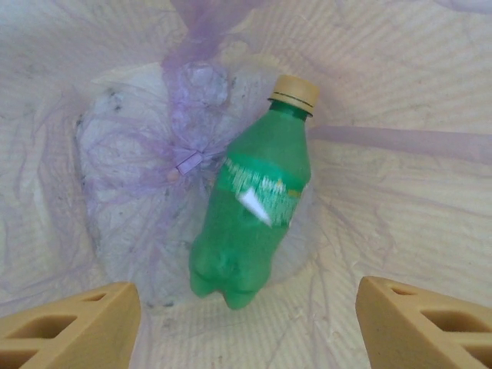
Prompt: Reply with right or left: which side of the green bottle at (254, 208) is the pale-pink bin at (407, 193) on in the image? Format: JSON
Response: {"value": "right"}

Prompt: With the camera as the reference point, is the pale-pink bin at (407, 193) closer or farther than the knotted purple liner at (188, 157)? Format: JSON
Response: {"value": "closer"}

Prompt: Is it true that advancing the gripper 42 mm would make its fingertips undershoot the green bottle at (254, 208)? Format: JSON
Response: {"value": true}

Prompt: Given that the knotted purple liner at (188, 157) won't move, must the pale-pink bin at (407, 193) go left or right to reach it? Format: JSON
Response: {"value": "left"}

